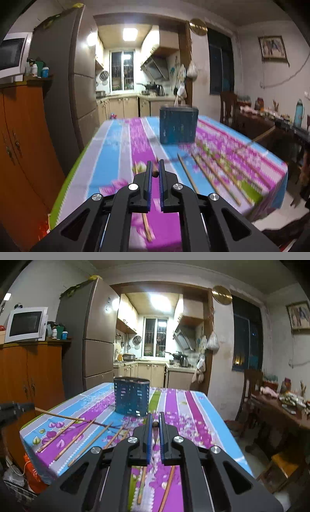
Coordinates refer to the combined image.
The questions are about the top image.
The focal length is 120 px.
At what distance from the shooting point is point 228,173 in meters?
0.28

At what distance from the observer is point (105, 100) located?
238.2cm

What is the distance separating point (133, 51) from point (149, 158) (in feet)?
12.62

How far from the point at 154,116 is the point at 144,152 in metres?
1.56

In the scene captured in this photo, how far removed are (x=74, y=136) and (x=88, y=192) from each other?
2.488 feet

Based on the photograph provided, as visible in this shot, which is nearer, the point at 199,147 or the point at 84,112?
the point at 199,147

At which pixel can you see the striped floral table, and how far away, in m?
(116,155), 0.393 m

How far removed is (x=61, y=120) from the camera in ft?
2.42

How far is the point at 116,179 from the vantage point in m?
0.29

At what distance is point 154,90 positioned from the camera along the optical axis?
7.569 ft

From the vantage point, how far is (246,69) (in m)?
1.68

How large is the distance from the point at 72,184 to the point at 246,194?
45.0cm

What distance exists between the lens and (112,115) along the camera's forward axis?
115.44 inches

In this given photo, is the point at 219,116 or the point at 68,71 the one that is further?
the point at 219,116

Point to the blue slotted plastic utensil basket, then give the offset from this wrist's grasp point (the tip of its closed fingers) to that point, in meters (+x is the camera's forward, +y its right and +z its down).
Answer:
(179, 126), offset (0.308, 0.091, -0.056)

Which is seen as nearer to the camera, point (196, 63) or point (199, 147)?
point (199, 147)

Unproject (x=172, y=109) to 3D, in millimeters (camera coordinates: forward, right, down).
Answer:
(416, 65, -81)

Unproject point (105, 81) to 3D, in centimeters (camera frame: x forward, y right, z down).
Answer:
(313.6, -146.6, -151.0)

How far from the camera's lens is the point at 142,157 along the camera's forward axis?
386 millimetres
